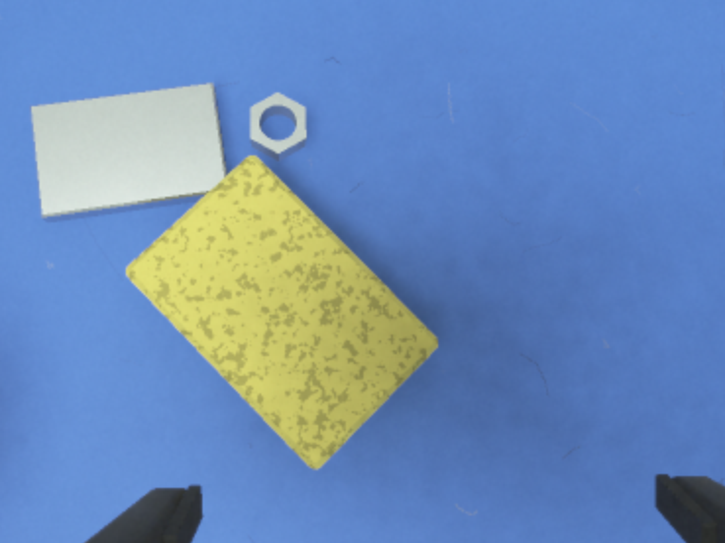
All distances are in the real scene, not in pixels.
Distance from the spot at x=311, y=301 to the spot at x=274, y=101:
3.0 inches
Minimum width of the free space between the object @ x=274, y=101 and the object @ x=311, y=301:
0.4 inches
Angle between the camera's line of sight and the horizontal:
80°
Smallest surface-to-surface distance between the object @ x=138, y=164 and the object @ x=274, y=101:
0.4 inches
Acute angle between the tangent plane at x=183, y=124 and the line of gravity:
90°
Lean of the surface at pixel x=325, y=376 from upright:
90°
